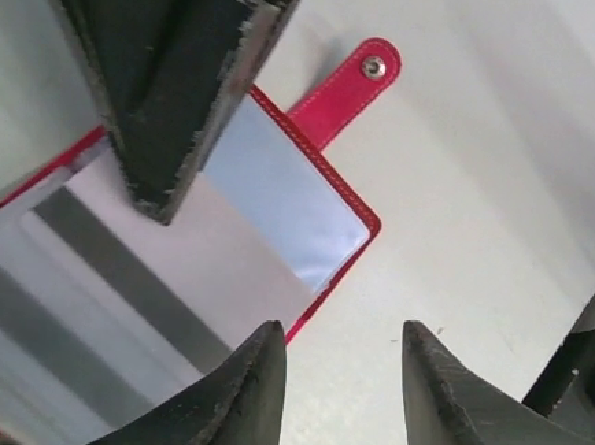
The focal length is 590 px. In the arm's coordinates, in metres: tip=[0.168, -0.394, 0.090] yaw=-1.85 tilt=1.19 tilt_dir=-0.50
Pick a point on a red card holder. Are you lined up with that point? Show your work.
Red card holder: pixel (368, 71)
Spot straight below the gripper: (237, 361)
Offset right in the picture: about 0.045 m
Offset up in the picture: about 0.122 m
Picture right, in the arm's axes = (cos(yaw), sin(yaw)) = (cos(-1.85), sin(-1.85)) = (-0.276, -0.961)
Picture up, in the arm's axes = (-sin(yaw), cos(yaw)) = (0.961, -0.276)
Move = offset right * picture right + offset up * picture up = 0.045 * (-0.276, -0.961) + 0.122 * (0.961, -0.276) = (0.105, -0.077) m
New position = tip + move = (0.168, -0.394) + (0.105, -0.077) = (0.273, -0.471) m
Distance to move = sqrt(0.105^2 + (-0.077)^2) = 0.130 m
Lined up (within 0.02 m)? 0.130 >= 0.02, so no
